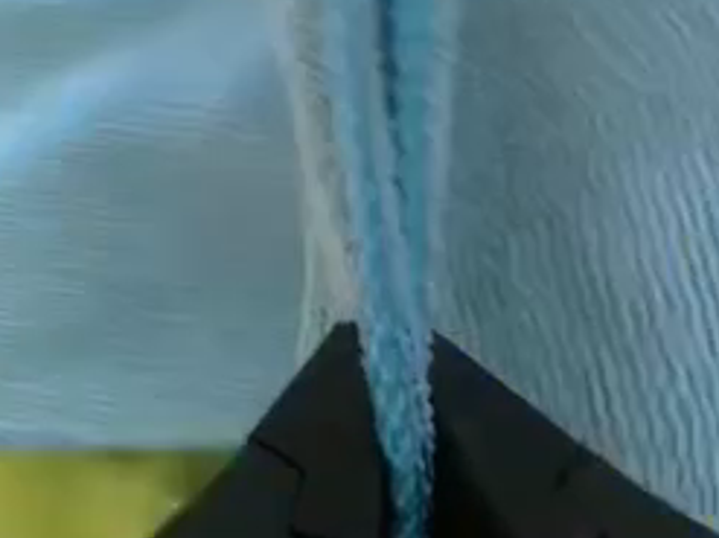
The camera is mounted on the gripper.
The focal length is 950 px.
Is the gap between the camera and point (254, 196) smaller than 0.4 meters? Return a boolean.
true
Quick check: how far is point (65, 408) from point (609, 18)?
About 0.124 meters apart.
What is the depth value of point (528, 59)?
Around 0.147 meters.
